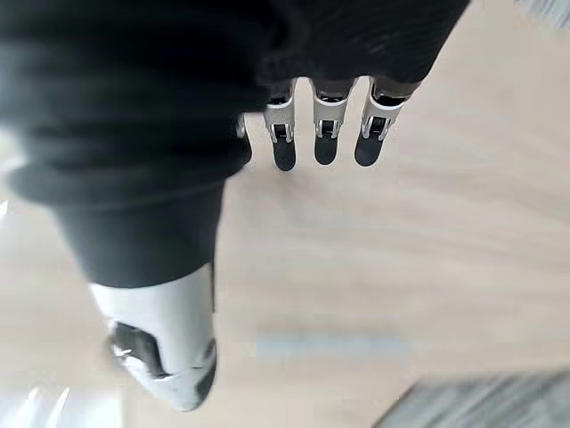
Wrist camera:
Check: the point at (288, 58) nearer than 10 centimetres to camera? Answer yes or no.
yes
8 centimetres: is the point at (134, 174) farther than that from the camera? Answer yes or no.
no
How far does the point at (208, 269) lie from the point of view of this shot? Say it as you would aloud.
seven centimetres
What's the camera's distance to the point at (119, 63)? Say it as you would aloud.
four centimetres
